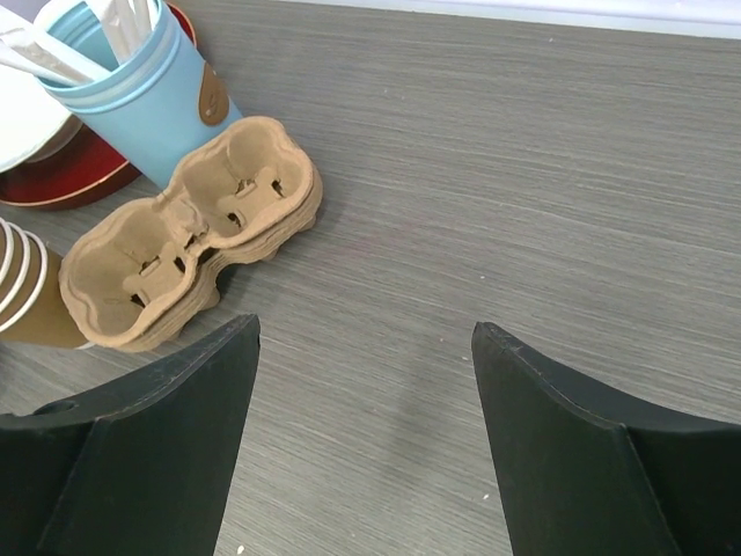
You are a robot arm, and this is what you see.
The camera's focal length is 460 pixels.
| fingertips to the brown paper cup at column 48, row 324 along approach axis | 4 inches. |
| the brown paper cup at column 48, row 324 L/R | Left. |
